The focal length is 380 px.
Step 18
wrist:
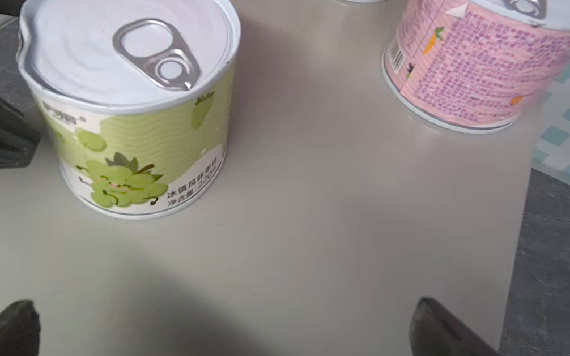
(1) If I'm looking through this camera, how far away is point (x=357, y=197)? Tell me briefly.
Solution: Around 176 mm.
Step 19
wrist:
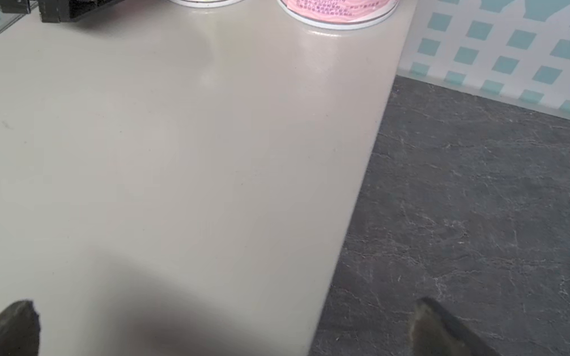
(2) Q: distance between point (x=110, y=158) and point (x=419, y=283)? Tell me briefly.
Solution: About 448 mm apart.
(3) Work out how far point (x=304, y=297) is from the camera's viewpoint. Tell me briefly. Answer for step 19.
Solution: I'd say 134 mm.
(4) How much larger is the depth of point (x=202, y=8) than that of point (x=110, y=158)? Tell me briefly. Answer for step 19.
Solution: It's 59 mm deeper.
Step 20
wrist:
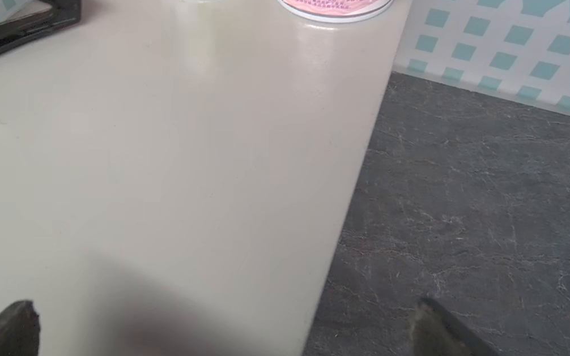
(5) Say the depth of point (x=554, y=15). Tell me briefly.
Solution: Somewhere near 606 mm.
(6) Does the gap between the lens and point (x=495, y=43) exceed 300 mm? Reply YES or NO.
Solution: YES.
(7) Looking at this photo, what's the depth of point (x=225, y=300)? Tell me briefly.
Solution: It's roughly 128 mm from the lens.
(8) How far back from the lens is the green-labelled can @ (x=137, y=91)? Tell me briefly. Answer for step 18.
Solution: Close to 105 mm.
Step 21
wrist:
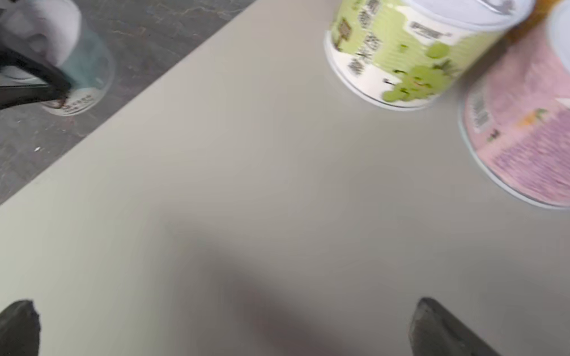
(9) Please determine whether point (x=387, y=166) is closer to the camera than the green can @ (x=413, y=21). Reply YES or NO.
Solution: NO.
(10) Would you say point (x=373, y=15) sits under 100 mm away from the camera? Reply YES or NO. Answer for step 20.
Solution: NO.
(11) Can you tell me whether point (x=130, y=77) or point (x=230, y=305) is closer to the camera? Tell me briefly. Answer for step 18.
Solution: Point (x=130, y=77) sits closer.
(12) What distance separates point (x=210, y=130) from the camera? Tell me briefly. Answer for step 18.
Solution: I'd say 132 mm.
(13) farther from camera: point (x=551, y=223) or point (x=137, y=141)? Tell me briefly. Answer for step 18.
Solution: Point (x=551, y=223), by depth.
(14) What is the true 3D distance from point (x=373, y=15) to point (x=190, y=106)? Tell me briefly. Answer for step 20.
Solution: It's about 116 mm.
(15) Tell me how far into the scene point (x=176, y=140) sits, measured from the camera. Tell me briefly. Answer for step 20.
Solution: 157 mm or so.
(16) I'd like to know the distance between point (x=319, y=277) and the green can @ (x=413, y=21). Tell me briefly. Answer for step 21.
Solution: Looks like 109 mm.
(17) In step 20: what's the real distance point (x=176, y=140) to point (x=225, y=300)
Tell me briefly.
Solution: Close to 64 mm.
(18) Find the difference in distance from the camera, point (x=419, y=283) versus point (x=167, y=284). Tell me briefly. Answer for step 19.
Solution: Point (x=419, y=283) is 387 mm farther back.
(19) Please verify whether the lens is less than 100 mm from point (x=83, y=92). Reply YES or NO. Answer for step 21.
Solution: NO.
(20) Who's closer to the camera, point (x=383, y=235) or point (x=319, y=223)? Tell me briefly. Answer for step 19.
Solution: Point (x=319, y=223), by the look of it.
